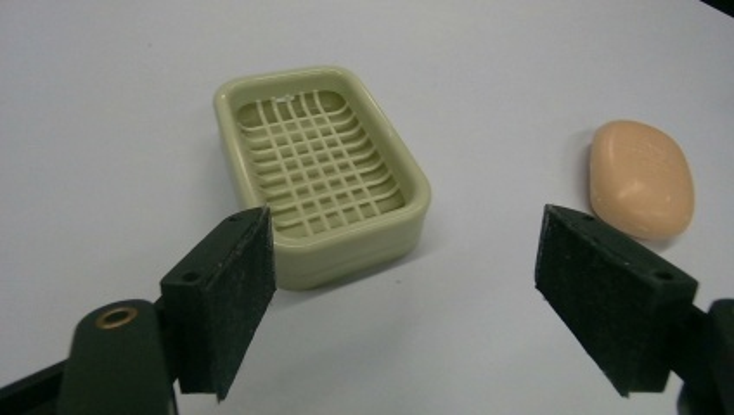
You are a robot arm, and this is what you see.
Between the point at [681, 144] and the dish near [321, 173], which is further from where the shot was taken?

Farther: the point at [681, 144]

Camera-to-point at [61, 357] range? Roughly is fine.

That's 15 cm.

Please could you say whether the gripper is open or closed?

It is open.

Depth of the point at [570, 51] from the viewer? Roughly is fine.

Approximately 34 cm.

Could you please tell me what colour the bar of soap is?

The soap is a peachy orange colour.

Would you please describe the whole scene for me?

A dish with a grid-like rack inside and a rounded bar of soap rest apart from each other on a plain, pale surface. Dark gripper fingers reach in from the lower left and lower right of the view.

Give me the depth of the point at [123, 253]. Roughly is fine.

That's 17 cm.

